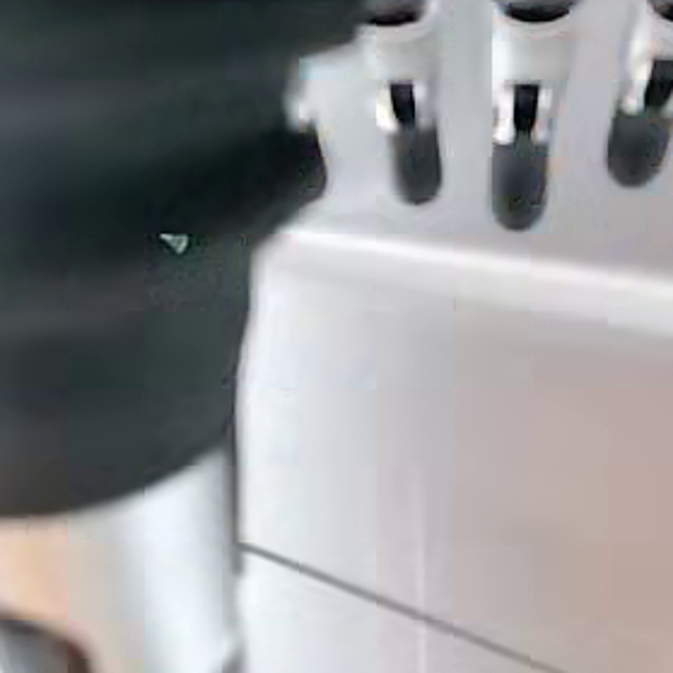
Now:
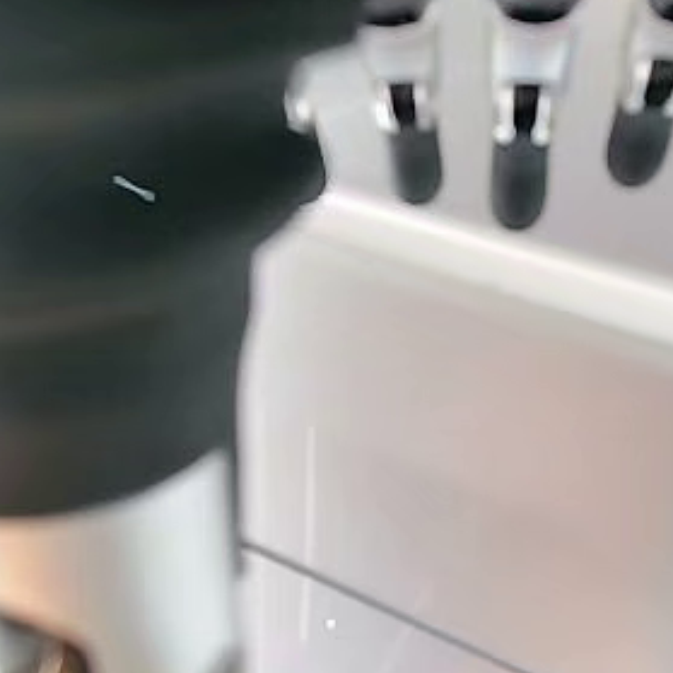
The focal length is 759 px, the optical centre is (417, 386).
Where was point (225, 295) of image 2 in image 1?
on the gripper
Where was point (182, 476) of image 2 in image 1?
on the gripper
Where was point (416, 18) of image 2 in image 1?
on the gripper
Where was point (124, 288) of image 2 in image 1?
on the gripper
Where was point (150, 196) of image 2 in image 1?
on the gripper
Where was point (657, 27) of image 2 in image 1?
on the gripper
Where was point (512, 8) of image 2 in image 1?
on the gripper
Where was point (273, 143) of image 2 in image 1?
on the gripper
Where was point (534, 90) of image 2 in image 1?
on the gripper
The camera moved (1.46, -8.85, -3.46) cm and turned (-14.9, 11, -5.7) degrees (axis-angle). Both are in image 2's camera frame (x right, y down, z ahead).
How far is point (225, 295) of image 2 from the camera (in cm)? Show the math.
Same point in image 1: it moves with the camera, so can't triangulate
Depth by eye: about 7.3 cm
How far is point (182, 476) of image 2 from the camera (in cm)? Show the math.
Same point in image 1: it moves with the camera, so can't triangulate
Depth by eye: about 8.1 cm
